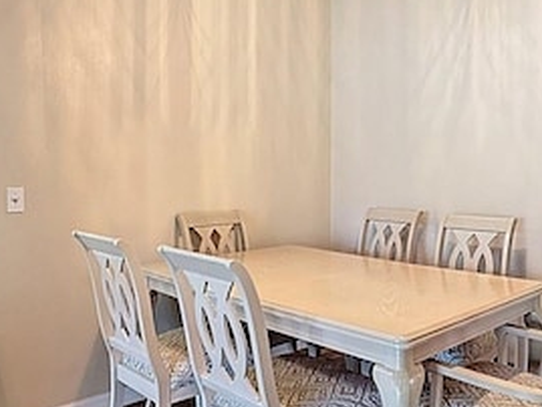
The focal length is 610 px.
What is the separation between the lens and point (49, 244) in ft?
9.94

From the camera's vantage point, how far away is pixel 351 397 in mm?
2169

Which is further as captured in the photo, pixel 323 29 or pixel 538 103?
pixel 323 29

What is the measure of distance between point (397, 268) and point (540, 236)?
0.79 meters

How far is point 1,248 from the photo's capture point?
9.51 feet

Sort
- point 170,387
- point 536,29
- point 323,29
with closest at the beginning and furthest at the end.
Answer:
point 170,387, point 536,29, point 323,29

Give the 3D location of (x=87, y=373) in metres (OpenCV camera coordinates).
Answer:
(-0.90, 0.84, 3.22)

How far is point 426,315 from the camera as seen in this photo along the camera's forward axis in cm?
201

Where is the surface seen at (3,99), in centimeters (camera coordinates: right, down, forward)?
(-118, -47, 284)

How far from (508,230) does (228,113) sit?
5.57 feet

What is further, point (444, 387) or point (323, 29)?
point (323, 29)

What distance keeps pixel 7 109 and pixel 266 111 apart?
149 cm

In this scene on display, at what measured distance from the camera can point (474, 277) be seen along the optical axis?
8.61ft

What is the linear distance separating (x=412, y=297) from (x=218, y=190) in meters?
1.60

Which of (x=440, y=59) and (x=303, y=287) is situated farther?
(x=440, y=59)

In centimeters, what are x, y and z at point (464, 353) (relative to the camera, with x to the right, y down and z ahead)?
(84, 64, 259)

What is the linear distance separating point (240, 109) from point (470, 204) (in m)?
1.45

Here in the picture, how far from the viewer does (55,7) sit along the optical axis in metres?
2.95

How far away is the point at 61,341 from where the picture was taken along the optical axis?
3107mm

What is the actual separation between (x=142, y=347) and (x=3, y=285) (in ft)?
2.76

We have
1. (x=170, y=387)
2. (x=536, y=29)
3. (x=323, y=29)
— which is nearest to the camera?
(x=170, y=387)

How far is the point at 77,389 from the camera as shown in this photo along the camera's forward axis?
3.19 meters

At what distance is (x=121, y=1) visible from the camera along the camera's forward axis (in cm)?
314
